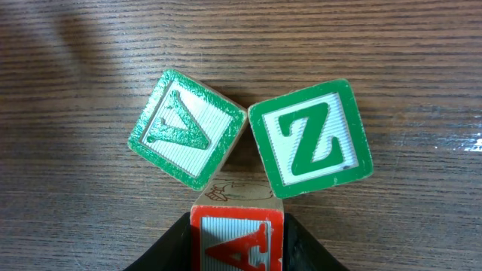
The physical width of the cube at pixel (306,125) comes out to 3.1 centimetres.
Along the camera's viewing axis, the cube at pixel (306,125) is 7.2 centimetres out.
